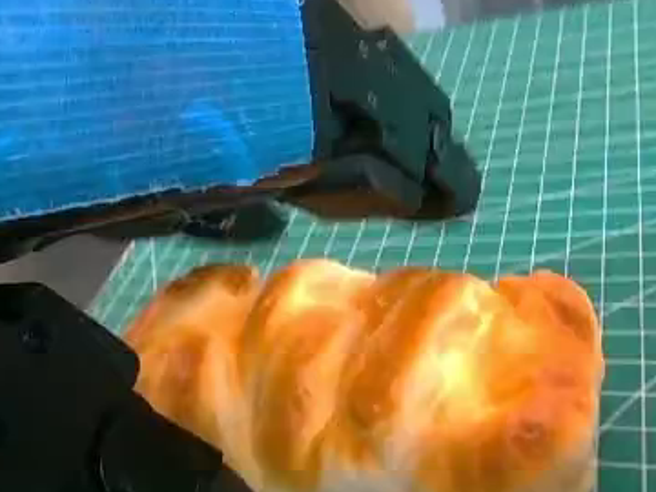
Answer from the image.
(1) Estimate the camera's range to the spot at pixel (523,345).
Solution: It's roughly 13.9 cm from the lens.
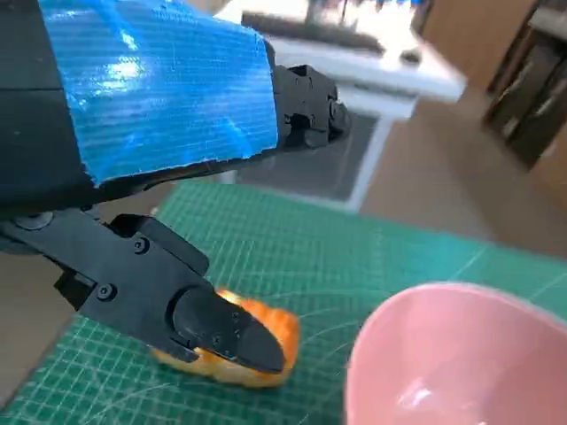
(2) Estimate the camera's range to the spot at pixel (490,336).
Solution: It's roughly 25.2 cm from the lens.
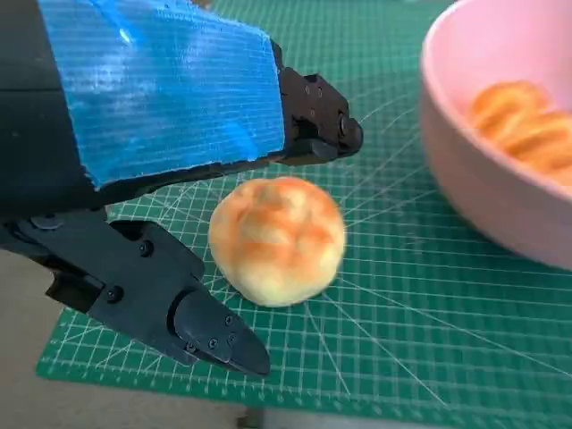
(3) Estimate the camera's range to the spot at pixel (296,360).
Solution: It's roughly 18.6 cm from the lens.
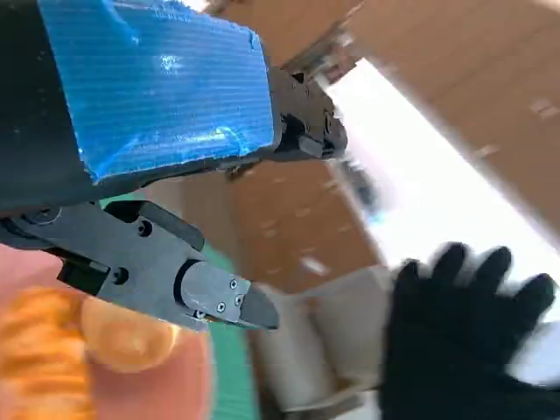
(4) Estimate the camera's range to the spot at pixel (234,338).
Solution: It's roughly 51.3 cm from the lens.
